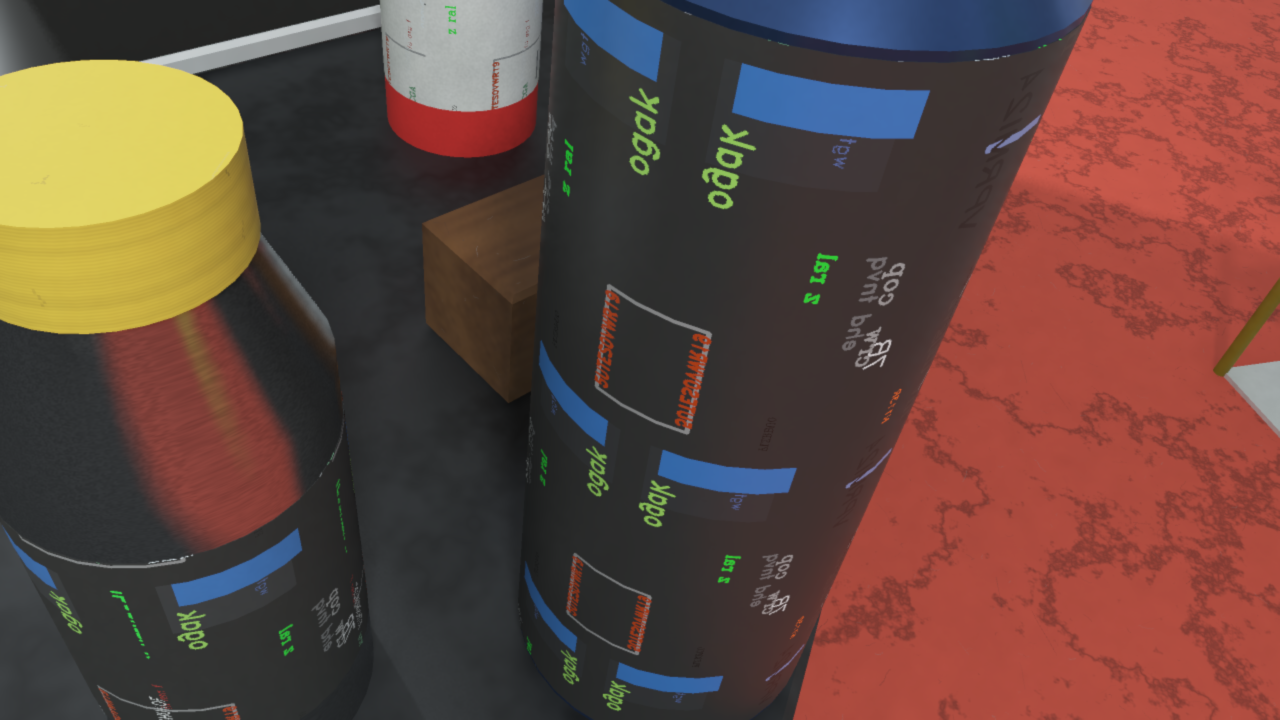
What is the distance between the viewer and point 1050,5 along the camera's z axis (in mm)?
89

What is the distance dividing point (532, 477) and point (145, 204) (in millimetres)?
71

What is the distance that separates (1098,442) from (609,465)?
1.359m

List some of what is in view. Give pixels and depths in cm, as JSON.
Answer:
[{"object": "bottle", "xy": [170, 408], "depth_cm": 10.7}]

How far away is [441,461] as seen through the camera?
212 mm

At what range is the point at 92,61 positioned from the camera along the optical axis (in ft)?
0.363

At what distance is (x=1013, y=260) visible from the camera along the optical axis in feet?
5.275

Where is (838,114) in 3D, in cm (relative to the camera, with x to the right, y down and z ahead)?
(1.7, -2.1, 8.7)

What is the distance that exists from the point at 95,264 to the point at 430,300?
0.137m

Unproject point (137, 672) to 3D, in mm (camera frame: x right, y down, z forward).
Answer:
(-66, 41, 133)

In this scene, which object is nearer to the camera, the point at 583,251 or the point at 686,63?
the point at 686,63

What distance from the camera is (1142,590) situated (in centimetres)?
117.4

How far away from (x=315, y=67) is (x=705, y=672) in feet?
0.788

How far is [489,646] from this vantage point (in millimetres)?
183

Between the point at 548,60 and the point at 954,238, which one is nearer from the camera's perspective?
the point at 954,238

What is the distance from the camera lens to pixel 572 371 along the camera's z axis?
0.405 feet

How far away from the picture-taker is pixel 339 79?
313 mm
